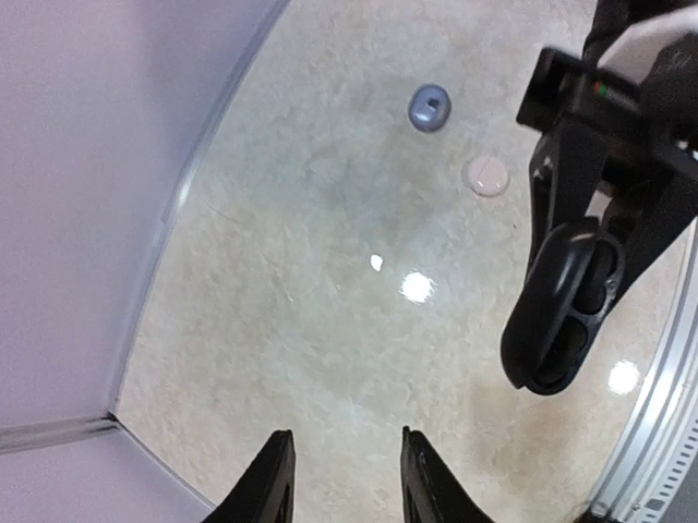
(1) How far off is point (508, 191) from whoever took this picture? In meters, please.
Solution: The depth is 0.407 m.
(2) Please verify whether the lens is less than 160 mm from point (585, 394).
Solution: No.
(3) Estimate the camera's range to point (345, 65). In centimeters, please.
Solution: Point (345, 65) sits about 50.6 cm away.
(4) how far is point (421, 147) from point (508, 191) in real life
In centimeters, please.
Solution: I get 12.2 cm.
